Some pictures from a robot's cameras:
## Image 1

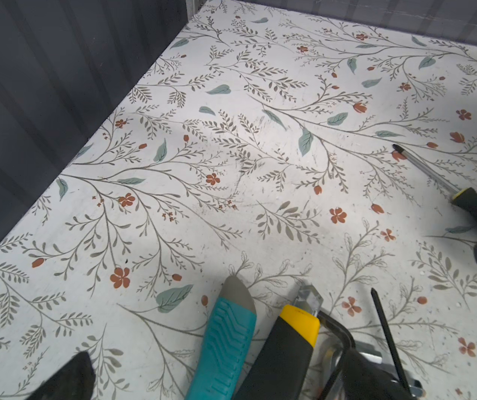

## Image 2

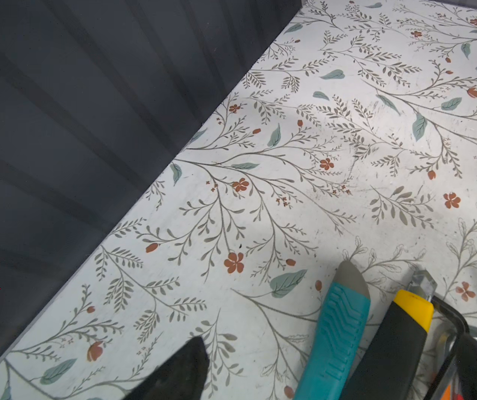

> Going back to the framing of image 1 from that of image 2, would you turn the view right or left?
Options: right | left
right
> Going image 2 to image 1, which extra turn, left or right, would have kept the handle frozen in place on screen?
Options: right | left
left
